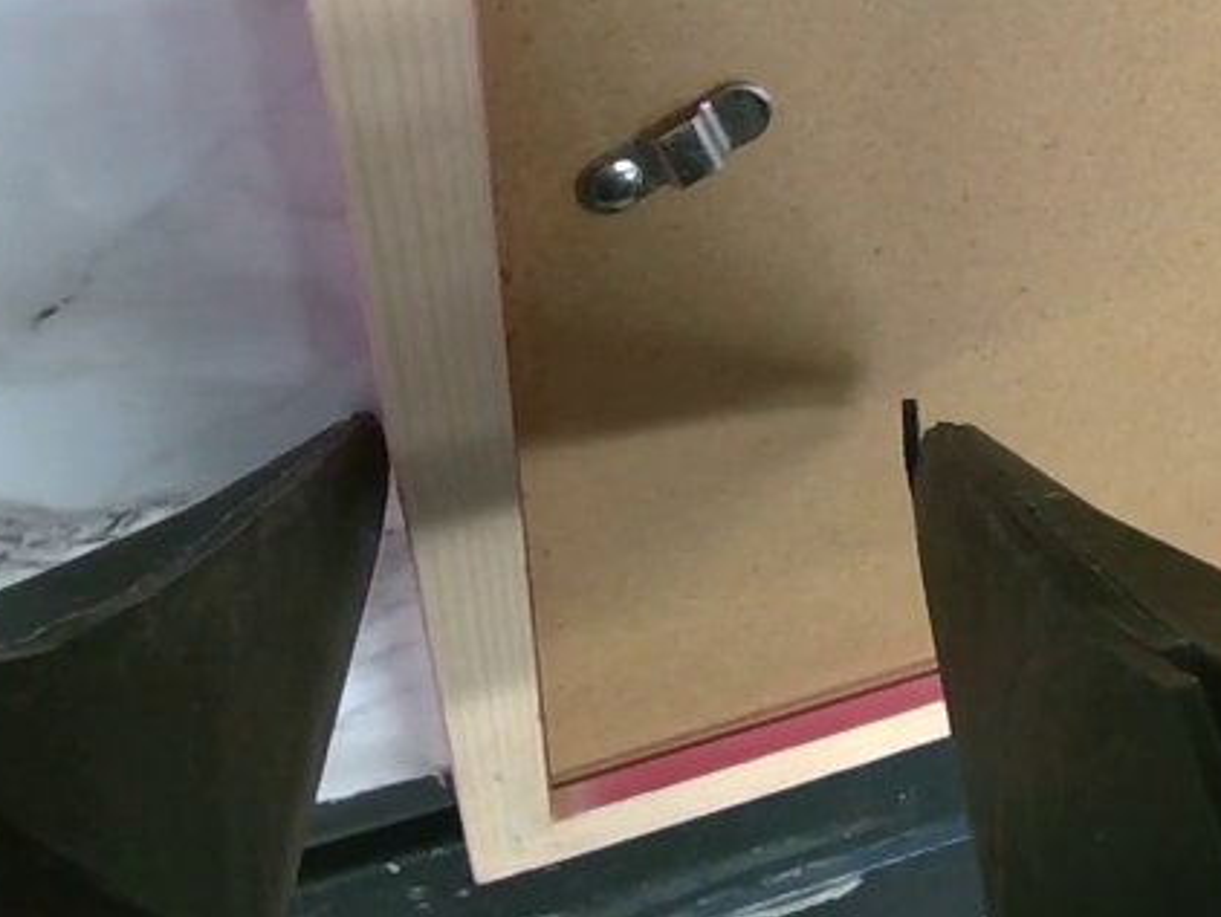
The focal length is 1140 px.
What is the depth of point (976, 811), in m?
0.118
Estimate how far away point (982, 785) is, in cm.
11.6
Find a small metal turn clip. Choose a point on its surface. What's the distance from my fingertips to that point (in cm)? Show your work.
Where the fingertips would meet: pixel (656, 452), depth ≈ 14.9 cm
Small metal turn clip: pixel (675, 146), depth ≈ 13.3 cm
Forward = object depth − fingertip depth = 13.3 − 14.9 = -1.6 cm
Right of the fingertips ≈ 0.3 cm
Down from the fingertips ≈ -3.8 cm
Total distance = √(forward² + right² + down²) = √((-1.6)² + 0.3² + (-3.8)²) = 4.1 cm
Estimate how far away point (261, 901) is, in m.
0.105
